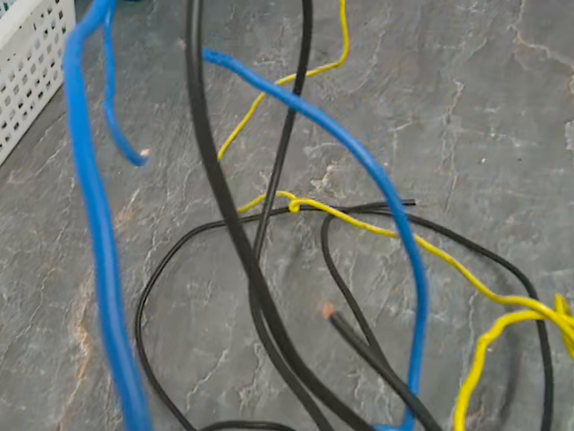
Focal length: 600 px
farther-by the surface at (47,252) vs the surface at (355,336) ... 5.9 centimetres.
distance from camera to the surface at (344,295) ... 33.8 centimetres.
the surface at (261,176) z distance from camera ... 38.4 centimetres.
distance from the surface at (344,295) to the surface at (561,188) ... 12.6 centimetres.
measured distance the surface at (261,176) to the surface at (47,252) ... 14.3 centimetres.
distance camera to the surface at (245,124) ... 40.9 centimetres.
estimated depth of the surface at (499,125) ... 39.0 centimetres.
